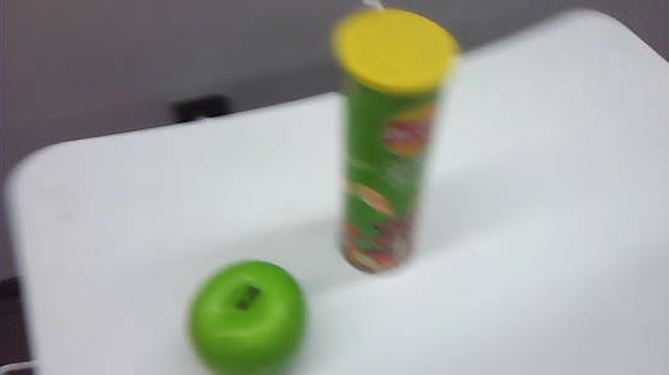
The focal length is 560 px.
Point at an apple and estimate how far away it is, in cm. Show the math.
Location: (247, 316)
Edges: (189, 321), (305, 321)
Apparent size = 305 − 189 = 116 px
Physical size ≈ 7.3 cm
Depth = focal length × physical size / apparent size = 560 × 7.3 / 116 = 35.2 cm
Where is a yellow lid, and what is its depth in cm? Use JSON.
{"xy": [395, 51], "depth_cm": 32.1}
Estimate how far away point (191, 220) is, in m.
0.480
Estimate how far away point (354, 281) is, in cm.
45.7
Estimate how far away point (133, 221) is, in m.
0.473
